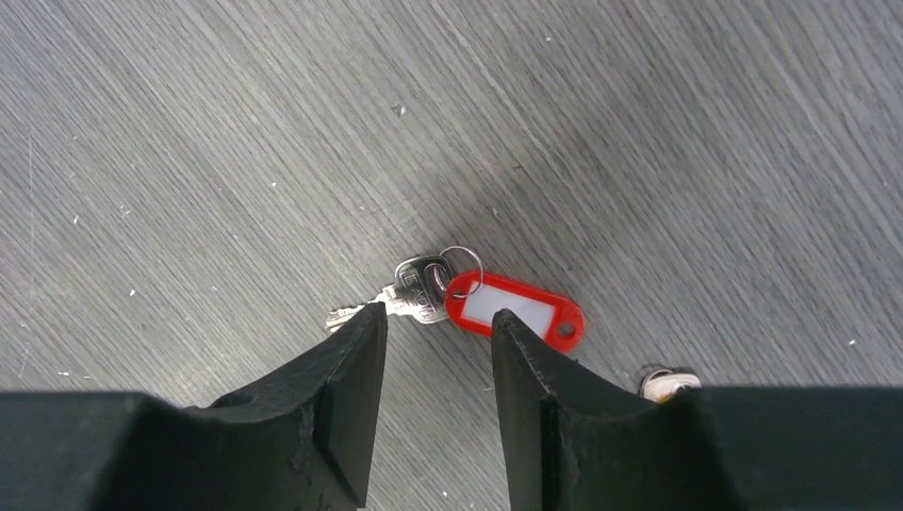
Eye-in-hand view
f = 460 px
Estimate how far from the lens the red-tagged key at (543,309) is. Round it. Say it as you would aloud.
six inches
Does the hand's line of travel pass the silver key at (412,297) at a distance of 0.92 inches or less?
yep
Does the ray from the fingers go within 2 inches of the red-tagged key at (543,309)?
yep
